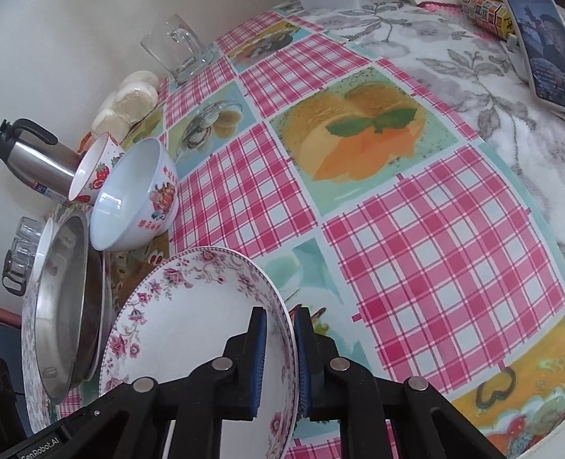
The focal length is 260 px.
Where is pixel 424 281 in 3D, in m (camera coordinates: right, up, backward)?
(0.077, -0.027, -0.122)

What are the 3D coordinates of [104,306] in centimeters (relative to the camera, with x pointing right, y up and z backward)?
(-16.6, -6.9, -19.0)

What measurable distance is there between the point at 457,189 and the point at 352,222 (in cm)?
7.2

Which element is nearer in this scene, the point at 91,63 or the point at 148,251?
the point at 148,251

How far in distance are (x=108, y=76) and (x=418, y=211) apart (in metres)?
0.66

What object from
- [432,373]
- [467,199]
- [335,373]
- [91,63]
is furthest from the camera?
[91,63]

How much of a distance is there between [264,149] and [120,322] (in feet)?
0.63

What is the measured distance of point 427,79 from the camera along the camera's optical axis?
0.17m

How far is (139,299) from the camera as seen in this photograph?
0.604 ft

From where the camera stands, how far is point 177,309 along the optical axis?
18.0 centimetres

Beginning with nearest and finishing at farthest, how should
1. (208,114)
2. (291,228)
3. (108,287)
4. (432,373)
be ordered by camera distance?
1. (432,373)
2. (291,228)
3. (108,287)
4. (208,114)

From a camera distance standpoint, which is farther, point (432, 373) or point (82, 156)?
point (82, 156)

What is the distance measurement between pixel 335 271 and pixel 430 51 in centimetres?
24.0

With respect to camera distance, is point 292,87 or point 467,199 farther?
point 292,87

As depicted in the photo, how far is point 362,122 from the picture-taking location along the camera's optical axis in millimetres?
179

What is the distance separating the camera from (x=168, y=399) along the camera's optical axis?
63mm

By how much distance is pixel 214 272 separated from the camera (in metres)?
0.17

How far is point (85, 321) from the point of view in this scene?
0.16m

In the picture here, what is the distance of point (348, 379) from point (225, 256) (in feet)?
0.36

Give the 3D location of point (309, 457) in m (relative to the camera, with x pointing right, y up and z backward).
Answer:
(0.017, -0.132, -0.105)

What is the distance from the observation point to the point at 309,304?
0.14 meters

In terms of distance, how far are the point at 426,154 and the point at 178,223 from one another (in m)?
0.21

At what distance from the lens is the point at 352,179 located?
0.539 feet
